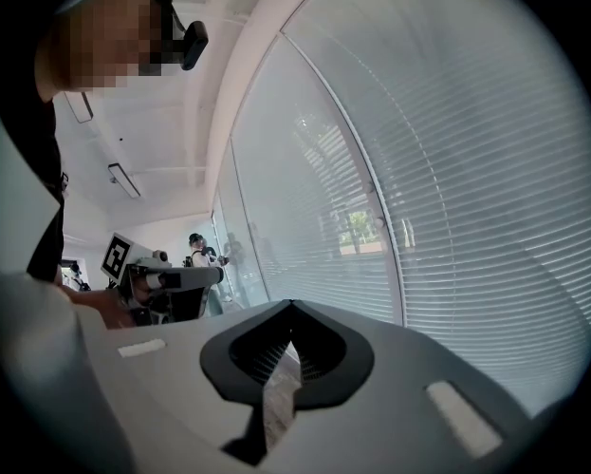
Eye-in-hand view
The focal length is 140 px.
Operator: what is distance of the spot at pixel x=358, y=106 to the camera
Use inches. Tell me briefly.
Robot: The camera sees the spot at pixel x=358, y=106 at a depth of 12.5 inches.
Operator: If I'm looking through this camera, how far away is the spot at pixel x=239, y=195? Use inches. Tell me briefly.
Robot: Relative to the camera, the spot at pixel x=239, y=195 sits at a depth of 49.6 inches.
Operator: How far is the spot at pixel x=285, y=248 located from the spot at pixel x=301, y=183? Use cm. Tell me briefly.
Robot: The distance from the spot at pixel x=285, y=248 to the spot at pixel x=301, y=183 is 37.9 centimeters.
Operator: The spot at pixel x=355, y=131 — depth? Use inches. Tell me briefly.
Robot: From the lens, the spot at pixel x=355, y=131 is about 13.9 inches away.
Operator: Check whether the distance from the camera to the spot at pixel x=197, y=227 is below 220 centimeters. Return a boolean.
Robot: False
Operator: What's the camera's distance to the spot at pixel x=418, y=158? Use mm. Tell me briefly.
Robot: From the viewpoint of this photo, the spot at pixel x=418, y=158 is 250 millimeters away.
